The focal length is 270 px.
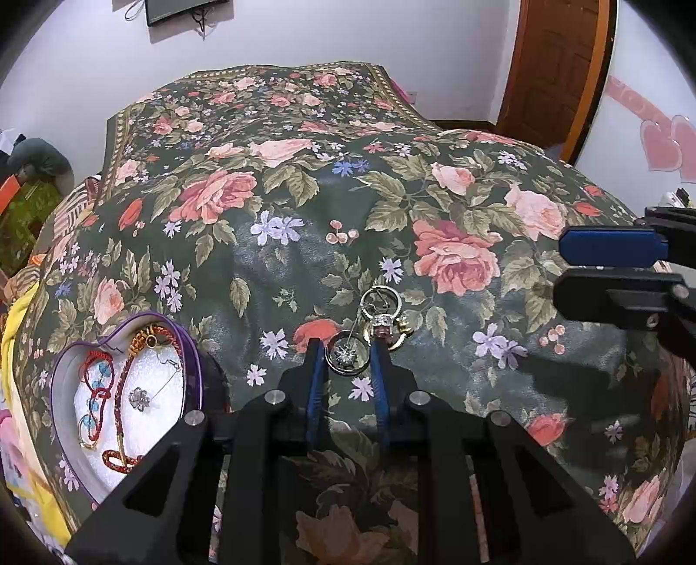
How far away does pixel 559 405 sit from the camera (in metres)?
0.09

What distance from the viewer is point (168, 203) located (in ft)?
0.49

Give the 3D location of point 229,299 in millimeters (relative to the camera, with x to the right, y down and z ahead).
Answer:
(-63, 10, 130)

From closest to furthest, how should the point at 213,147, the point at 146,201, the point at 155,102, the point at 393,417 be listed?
the point at 393,417, the point at 146,201, the point at 213,147, the point at 155,102

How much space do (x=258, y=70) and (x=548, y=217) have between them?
723 millimetres

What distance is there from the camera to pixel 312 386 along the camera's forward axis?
8.8cm

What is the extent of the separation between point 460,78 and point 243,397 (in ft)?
6.93

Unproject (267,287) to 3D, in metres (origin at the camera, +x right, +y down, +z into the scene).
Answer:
(-0.042, 0.003, 0.133)

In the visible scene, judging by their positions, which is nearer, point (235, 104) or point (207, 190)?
point (207, 190)

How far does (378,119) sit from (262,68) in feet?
1.16

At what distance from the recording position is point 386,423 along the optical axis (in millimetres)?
72

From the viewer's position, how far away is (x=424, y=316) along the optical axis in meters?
0.13

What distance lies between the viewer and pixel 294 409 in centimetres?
7.7

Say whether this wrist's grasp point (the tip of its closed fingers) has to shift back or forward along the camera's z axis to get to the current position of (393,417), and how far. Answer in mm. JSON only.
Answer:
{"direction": "back", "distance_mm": 57}

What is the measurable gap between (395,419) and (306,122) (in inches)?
14.31

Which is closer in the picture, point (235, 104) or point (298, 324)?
point (298, 324)

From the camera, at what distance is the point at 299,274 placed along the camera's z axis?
136 mm

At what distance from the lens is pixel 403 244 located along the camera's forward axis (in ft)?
0.50

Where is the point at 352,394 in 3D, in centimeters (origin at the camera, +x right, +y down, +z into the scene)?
(0.2, 5.1, 11.2)

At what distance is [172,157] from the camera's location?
14.28 inches

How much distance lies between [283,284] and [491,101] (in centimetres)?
238.2

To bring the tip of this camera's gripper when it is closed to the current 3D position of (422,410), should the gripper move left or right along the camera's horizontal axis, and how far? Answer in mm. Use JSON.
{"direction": "right", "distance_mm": 22}

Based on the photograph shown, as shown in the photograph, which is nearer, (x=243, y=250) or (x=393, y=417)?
(x=393, y=417)

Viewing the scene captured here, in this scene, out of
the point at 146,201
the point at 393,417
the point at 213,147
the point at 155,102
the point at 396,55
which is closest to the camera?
the point at 393,417

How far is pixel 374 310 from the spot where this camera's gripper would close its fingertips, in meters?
0.02

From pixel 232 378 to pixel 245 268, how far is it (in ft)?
0.19

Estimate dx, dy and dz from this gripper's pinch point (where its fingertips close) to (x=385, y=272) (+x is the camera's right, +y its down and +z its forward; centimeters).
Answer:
(2.0, -3.9, 1.4)
